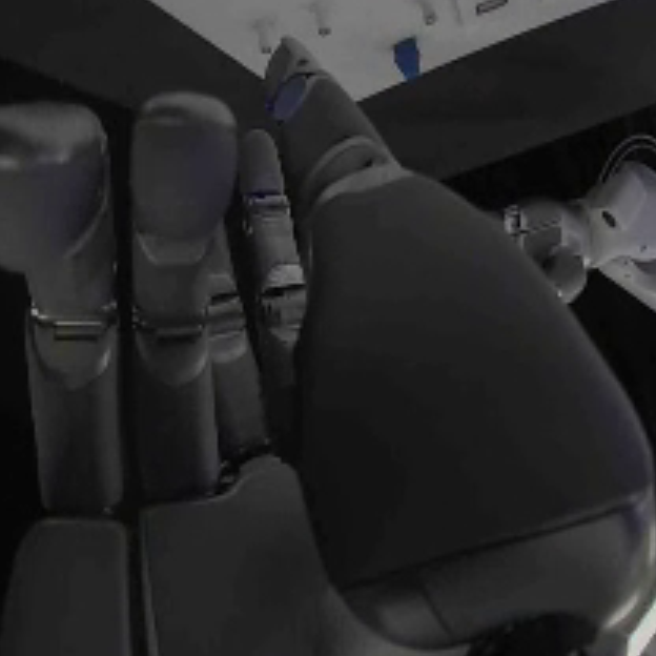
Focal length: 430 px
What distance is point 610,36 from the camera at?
328 mm.

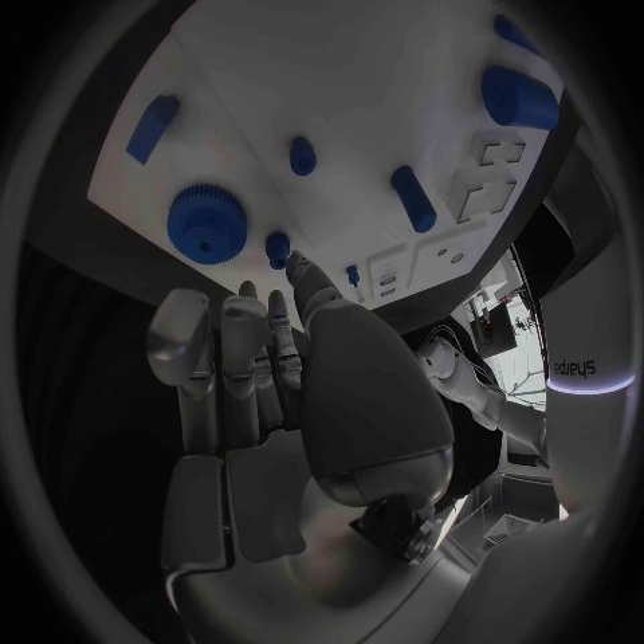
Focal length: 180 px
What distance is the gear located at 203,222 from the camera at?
97 mm.

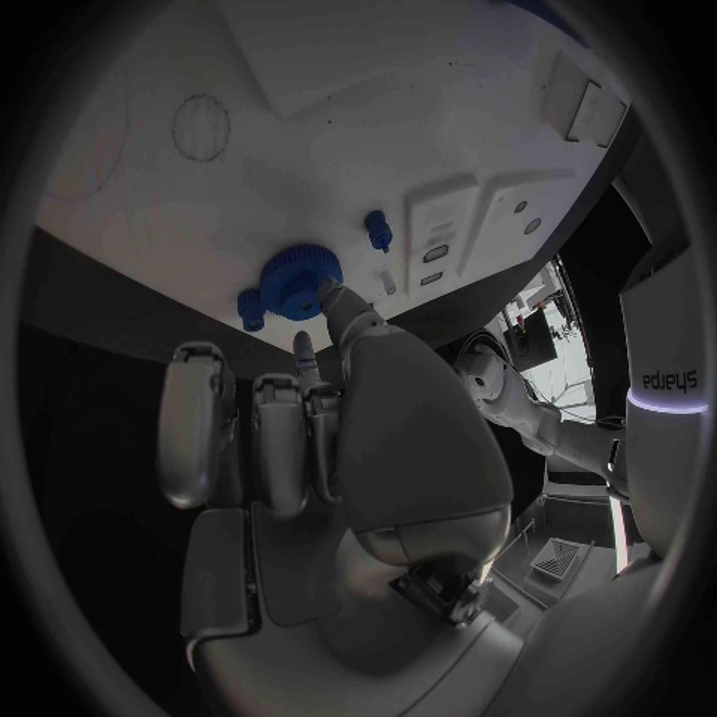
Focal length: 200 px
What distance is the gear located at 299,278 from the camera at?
122 mm.

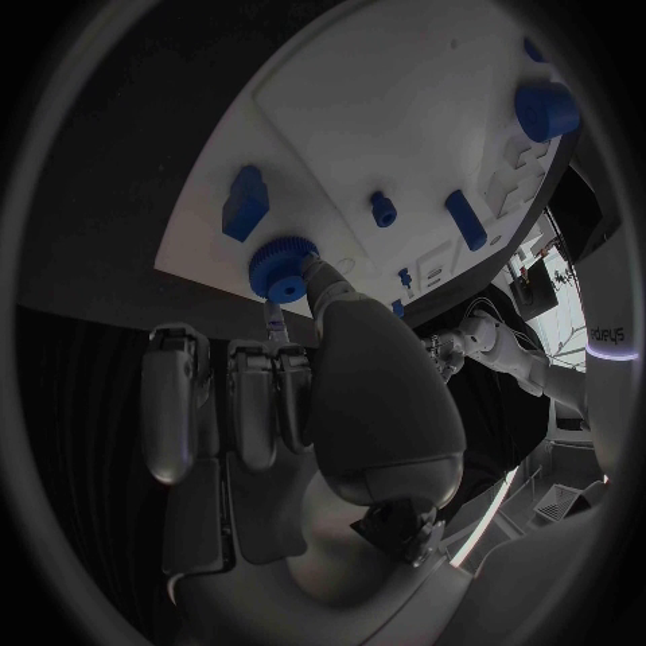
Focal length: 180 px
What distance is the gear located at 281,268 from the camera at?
127 mm.

